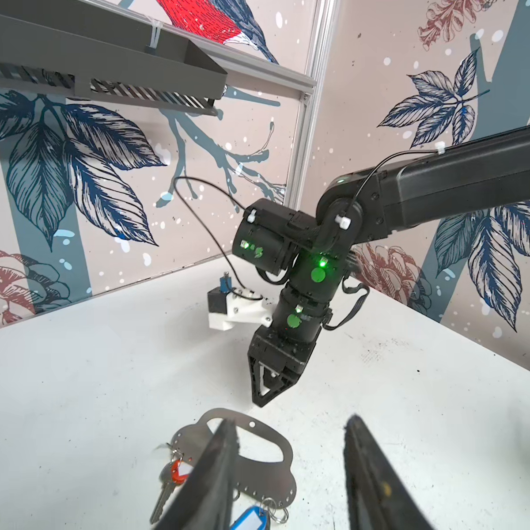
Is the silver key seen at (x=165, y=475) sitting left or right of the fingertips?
left
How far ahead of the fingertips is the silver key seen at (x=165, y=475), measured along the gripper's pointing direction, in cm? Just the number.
12.9
